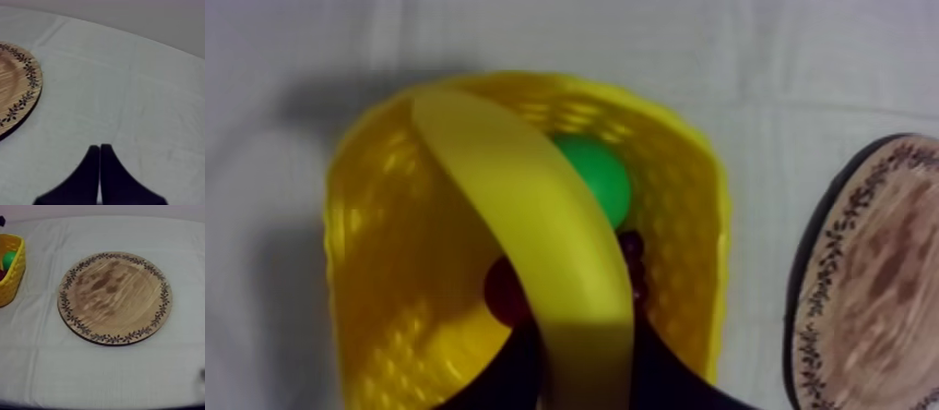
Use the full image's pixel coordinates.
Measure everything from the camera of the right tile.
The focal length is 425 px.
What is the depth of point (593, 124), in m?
0.22
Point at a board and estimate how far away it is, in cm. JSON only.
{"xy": [872, 285], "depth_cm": 30.3}
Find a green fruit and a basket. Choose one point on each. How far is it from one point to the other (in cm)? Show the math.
Green fruit: at (598, 174), depth ≈ 23.0 cm
Basket: at (369, 218), depth ≈ 19.0 cm
Offset in the image plane ≈ 11.6 cm
Depth offset = 23.0 - 19.0 = 4.0 cm
Total distance = √(offset in the image plane² + depth offset²) = √(11.6² + 4.0²) = 12.3 cm
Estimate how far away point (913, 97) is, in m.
0.30
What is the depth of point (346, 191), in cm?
17.4
